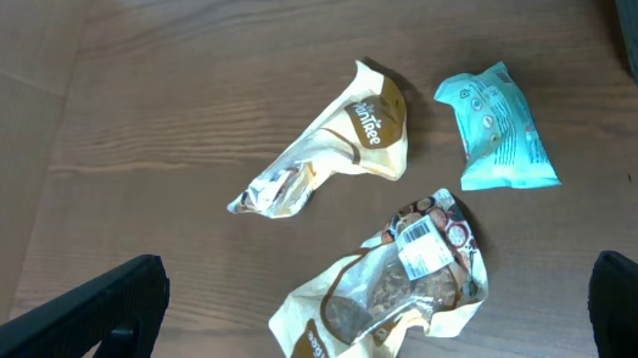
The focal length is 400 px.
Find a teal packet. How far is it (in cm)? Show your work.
Location: (509, 162)
Opposite edges: (477, 76), (511, 187)
Span in pixels = sqrt((511 - 477)^2 + (187 - 76)^2) = 116 px
True span ≈ 10.1 cm
Distance from the camera = focal length * true span / span in pixels = 400 * 10.1 / 116 = 34.8 cm
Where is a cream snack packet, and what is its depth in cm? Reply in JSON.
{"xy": [352, 143], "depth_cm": 37.3}
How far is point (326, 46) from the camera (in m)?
0.477
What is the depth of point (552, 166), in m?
0.336
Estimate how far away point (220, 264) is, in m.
0.448
